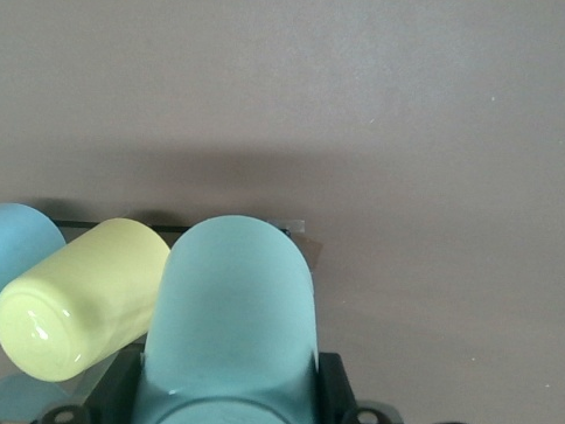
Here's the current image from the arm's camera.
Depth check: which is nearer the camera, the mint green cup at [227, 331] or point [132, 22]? The mint green cup at [227, 331] is the nearer one.
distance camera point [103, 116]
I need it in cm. Close to 34.6 centimeters.
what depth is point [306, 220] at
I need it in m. 0.363 meters, roughly.
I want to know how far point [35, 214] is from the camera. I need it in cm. 28.2 centimeters.
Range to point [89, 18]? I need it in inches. Close to 13.0 inches.
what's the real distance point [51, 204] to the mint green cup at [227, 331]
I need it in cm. Looks like 28.7 centimeters.
